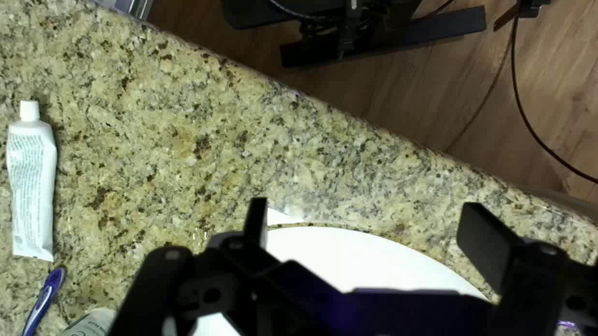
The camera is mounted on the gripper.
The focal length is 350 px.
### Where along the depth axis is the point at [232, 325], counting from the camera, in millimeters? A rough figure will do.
About 112 millimeters.

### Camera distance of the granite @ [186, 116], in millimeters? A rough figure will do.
About 363 millimeters.

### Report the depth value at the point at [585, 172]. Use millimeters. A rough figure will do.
About 1130 millimeters.

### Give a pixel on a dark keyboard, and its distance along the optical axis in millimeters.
Not in the image.

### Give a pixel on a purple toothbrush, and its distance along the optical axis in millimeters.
[43, 302], 388 millimeters

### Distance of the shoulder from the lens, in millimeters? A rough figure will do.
Not in frame.

